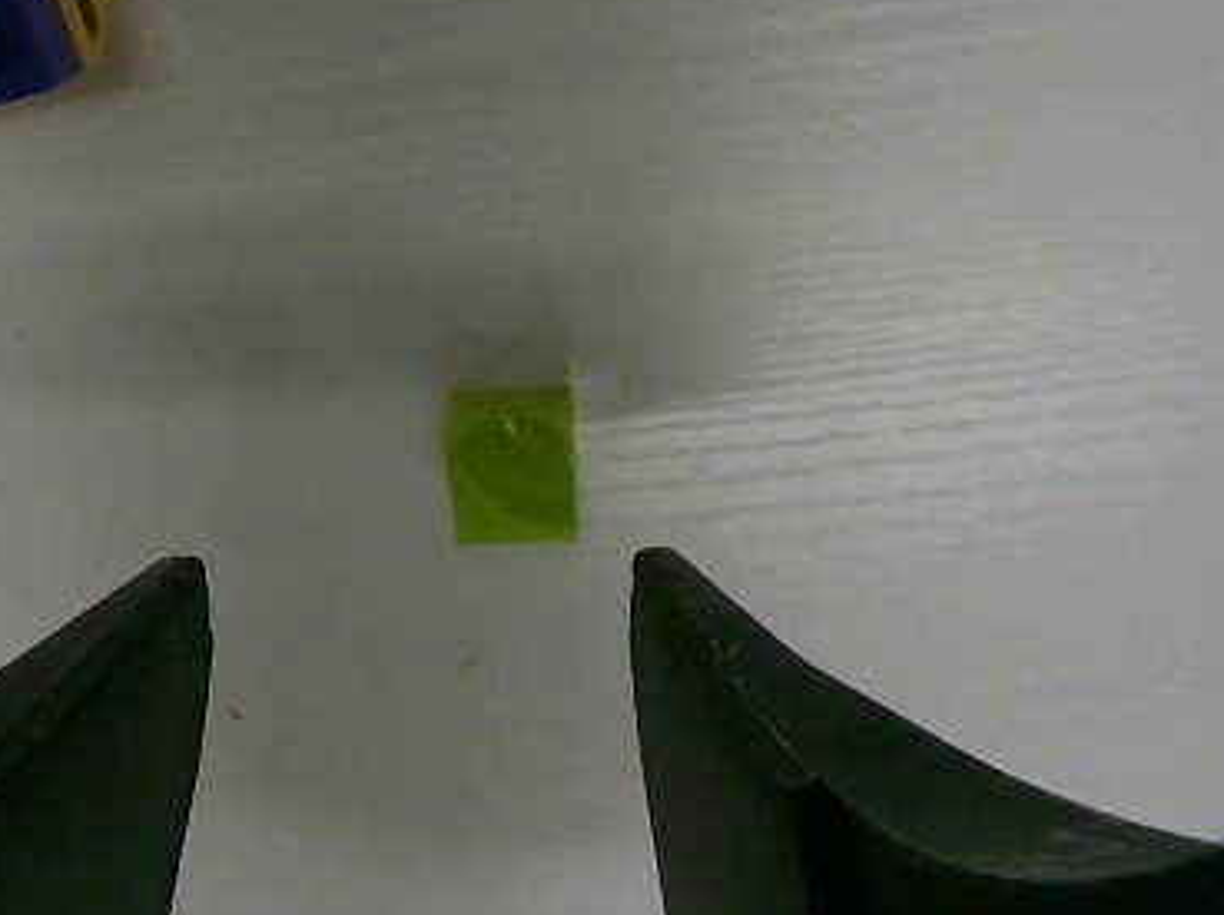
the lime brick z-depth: 16.8 centimetres
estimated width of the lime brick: 1.7 centimetres
